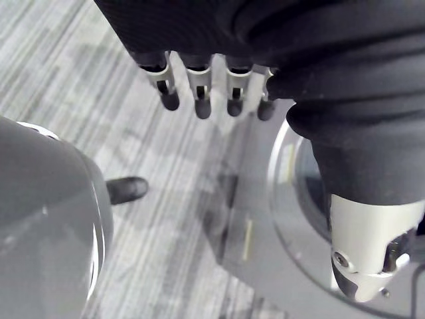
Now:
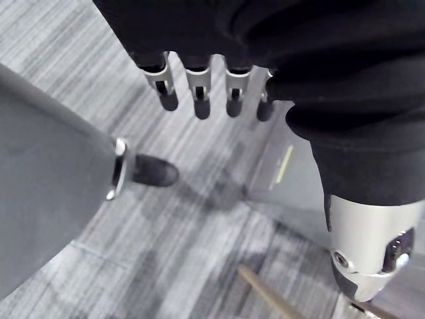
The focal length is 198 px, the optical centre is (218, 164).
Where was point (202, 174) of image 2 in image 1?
[179, 255]
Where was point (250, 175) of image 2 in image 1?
[225, 240]
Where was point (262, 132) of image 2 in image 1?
[228, 193]
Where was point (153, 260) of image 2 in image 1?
out of view
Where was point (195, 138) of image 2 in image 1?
[165, 222]
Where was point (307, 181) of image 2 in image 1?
[271, 271]
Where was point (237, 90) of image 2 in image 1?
on the gripper
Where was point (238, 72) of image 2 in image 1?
on the gripper
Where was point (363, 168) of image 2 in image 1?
on the gripper
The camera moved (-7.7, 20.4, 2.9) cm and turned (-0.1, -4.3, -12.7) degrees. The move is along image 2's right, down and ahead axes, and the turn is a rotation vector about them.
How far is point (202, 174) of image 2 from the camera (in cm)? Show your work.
Match in image 1: (179, 255)
Lens distortion: small
Corrected for the turn = (179, 255) rotated by (0.1, 4.3, 12.7) degrees = (176, 244)
Disparity in y = 244 - 174 = 70 px
Pixels from centre = 244 - 164 = 80 px
Depth = (focal length * move down - pixels from centre * move ahead) / disparity = (198 * 20.4 - 80 * 2.9) / 70 = (4039.2 - 232) / 70 = 3807.2 / 70 = 54.4 cm
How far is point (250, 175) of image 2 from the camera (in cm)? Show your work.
Match in image 1: (225, 240)
Lens distortion: small
Corrected for the turn = (225, 240) rotated by (0.1, 4.3, 12.7) degrees = (223, 241)
Disparity in y = 241 - 175 = 66 px
Pixels from centre = 241 - 164 = 77 px
Depth = (focal length * move down - pixels from centre * move ahead) / disparity = (198 * 20.4 - 77 * 2.9) / 66 = (4039.2 - 223.3) / 66 = 3815.9 / 66 = 57.8 cm
